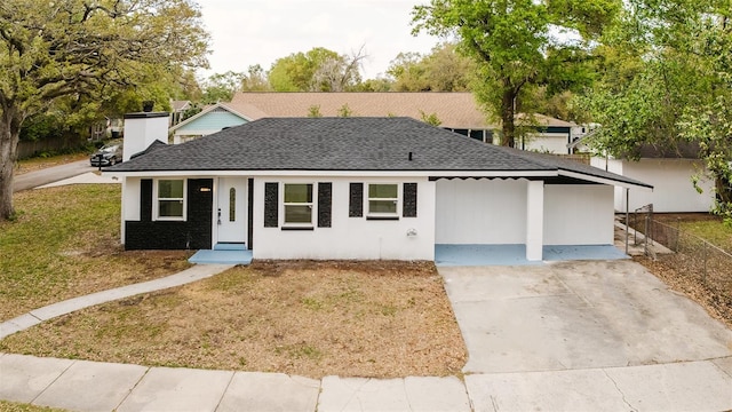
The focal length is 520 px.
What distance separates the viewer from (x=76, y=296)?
12117mm

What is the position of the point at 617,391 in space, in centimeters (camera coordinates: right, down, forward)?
(392, 290, 811)

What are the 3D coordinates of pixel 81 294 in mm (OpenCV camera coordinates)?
(-6709, 2092, 12273)

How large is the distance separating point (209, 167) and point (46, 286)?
506cm

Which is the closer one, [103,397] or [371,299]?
[103,397]

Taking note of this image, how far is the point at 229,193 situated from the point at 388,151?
5087 mm

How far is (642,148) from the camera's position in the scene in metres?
23.3

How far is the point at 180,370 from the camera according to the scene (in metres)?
8.66

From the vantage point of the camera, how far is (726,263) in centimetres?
1534

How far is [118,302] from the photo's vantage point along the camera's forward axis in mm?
11711

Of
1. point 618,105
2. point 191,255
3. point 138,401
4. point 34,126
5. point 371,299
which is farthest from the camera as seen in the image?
point 34,126

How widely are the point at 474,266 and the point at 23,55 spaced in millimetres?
15618

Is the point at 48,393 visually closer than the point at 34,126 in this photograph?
Yes

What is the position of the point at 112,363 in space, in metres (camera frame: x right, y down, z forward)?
(-4.32, 2.68, 8.88)

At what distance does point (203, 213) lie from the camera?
15984 mm

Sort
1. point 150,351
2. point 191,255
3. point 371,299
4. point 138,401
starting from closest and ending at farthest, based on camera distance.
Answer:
point 138,401, point 150,351, point 371,299, point 191,255

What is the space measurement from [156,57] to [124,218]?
658 cm

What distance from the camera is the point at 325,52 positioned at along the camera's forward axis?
72.4 meters

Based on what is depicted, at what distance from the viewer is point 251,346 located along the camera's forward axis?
958 cm

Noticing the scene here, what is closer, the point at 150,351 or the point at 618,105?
the point at 150,351

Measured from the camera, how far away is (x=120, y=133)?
5909 cm

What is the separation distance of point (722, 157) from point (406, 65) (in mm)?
62182

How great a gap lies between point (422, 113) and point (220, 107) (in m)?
13.3
